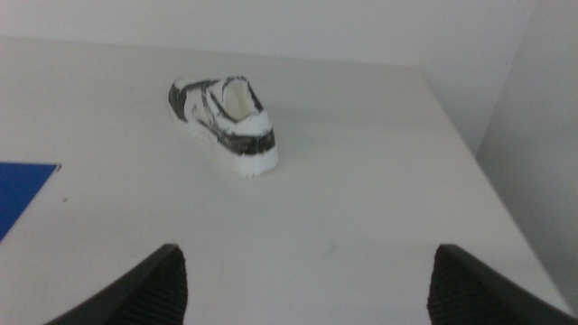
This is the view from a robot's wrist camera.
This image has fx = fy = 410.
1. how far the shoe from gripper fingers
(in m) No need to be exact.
0.25
